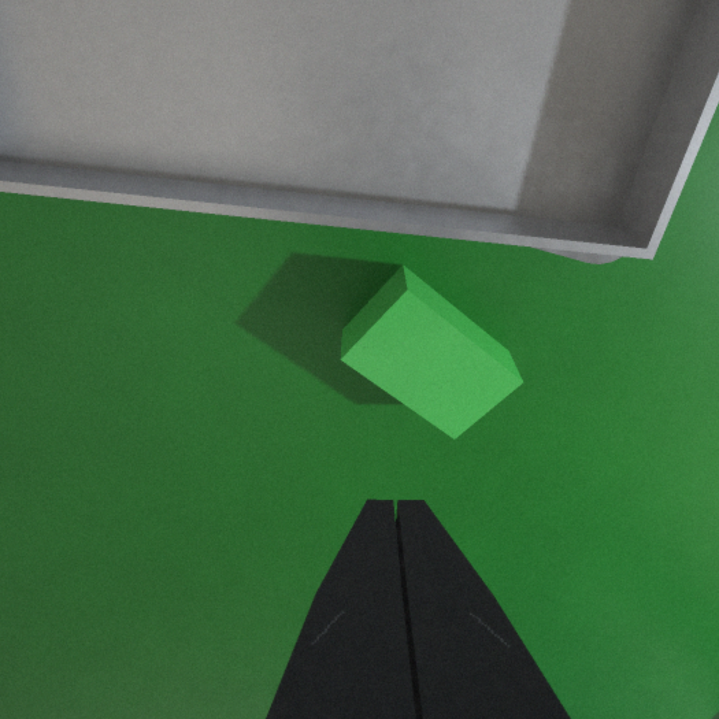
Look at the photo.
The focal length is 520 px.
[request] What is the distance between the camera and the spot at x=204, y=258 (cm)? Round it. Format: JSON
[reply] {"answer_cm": 16}
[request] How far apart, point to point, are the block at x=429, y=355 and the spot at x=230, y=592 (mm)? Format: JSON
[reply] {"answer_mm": 167}
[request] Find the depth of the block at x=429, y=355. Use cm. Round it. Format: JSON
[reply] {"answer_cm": 16}
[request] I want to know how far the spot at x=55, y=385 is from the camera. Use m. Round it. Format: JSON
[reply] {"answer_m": 0.19}
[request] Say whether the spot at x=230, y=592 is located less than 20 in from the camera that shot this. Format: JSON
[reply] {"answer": true}
